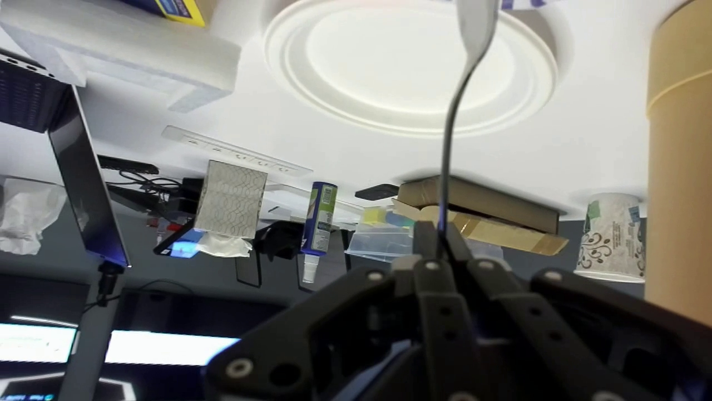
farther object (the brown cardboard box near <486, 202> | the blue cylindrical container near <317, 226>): blue cylindrical container
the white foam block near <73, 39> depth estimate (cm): 21.3
